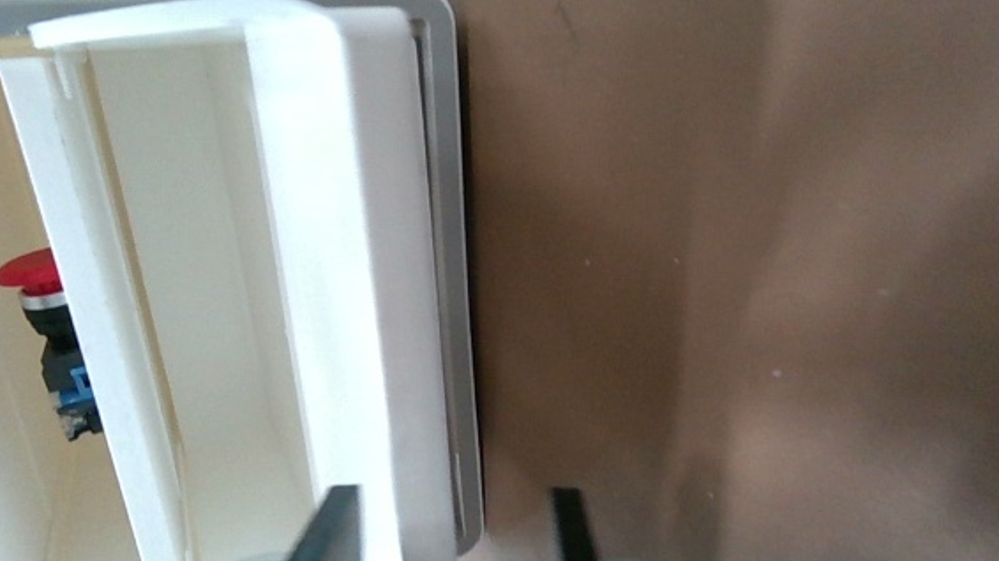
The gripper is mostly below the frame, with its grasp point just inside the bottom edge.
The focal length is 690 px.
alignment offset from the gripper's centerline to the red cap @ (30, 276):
left by 17.5 centimetres, up by 5.8 centimetres
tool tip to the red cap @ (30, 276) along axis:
11.1 centimetres
